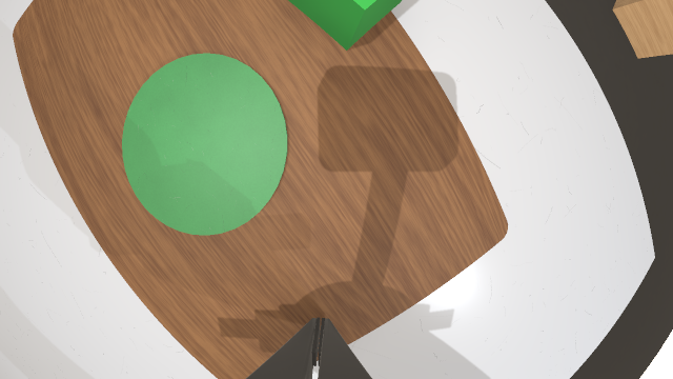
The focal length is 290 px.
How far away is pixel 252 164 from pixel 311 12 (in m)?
0.08

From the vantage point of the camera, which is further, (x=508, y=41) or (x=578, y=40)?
(x=578, y=40)

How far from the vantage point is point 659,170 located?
3.332 ft

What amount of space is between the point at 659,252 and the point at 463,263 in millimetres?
2501

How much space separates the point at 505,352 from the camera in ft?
0.60

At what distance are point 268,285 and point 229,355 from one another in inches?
2.45

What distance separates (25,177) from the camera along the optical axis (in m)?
0.12

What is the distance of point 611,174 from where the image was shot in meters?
0.17

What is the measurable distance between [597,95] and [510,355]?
216mm

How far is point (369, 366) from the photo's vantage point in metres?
0.17

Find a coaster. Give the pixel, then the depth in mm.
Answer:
(204, 144), 132 mm

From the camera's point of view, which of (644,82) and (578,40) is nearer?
(578,40)

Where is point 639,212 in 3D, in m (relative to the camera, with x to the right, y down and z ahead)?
(0.299, 0.022, 0.177)

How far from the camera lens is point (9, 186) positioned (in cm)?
12.4

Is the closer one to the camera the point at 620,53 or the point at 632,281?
the point at 632,281

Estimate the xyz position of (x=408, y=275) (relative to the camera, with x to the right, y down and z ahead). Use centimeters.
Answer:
(4.1, 4.9, 15.8)

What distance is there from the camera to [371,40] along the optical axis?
13.4 centimetres

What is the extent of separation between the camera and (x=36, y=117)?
11.9cm
